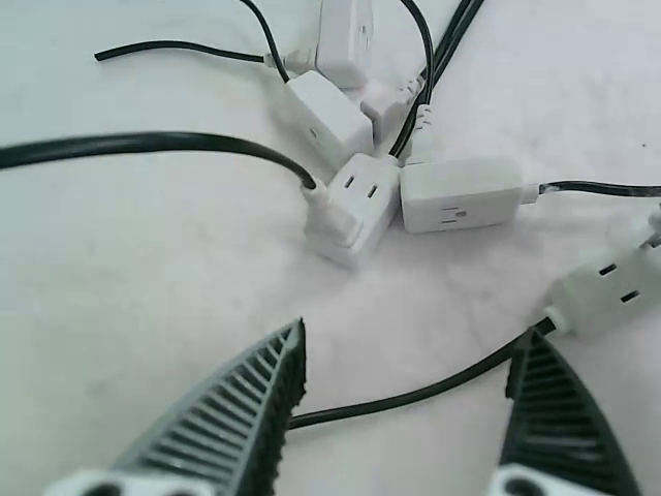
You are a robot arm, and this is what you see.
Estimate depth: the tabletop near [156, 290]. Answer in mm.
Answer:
229 mm
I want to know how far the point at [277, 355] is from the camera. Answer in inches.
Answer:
4.3 in
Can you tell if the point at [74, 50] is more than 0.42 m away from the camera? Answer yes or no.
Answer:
No
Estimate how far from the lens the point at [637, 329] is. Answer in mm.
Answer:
180 mm
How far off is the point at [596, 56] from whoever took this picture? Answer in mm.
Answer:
237 mm
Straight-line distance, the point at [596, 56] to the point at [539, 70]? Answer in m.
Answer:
0.029 m
